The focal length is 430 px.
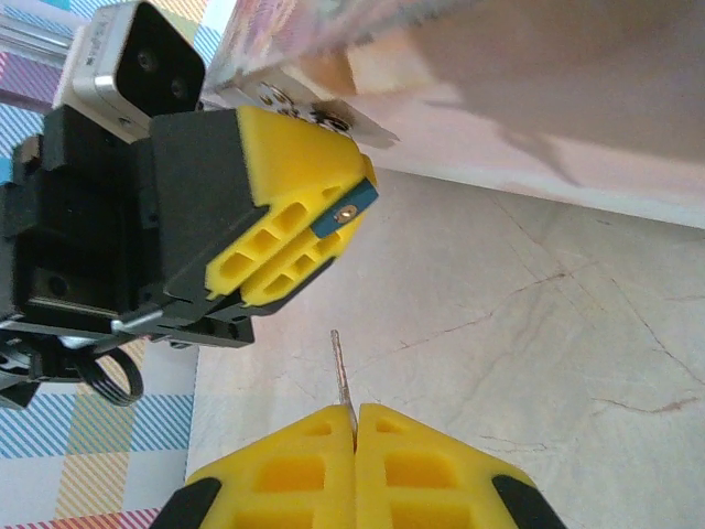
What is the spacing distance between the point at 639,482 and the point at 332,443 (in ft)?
0.362

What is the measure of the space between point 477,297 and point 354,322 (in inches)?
4.23

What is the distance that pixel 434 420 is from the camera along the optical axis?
20.7cm

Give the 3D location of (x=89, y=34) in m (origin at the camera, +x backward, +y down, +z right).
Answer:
(-0.162, -0.087, -0.097)

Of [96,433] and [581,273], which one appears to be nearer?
[581,273]

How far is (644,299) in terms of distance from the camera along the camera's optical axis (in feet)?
0.439

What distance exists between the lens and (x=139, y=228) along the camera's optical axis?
0.139 m

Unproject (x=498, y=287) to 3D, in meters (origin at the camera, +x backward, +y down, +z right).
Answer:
(-0.185, 0.009, 0.065)

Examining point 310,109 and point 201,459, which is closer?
point 310,109

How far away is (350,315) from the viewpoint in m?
0.290

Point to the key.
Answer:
(339, 370)

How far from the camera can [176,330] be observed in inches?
5.70

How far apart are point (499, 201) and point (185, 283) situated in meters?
0.136

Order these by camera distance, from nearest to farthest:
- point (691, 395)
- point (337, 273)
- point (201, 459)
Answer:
point (691, 395) → point (337, 273) → point (201, 459)

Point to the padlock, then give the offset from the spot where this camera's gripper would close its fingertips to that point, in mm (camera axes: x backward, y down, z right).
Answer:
[345, 208], offset (-44, -53, -2)

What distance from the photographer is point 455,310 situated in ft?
0.674

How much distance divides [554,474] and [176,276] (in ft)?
0.468

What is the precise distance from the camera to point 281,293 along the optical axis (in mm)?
161

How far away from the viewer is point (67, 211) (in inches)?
4.89
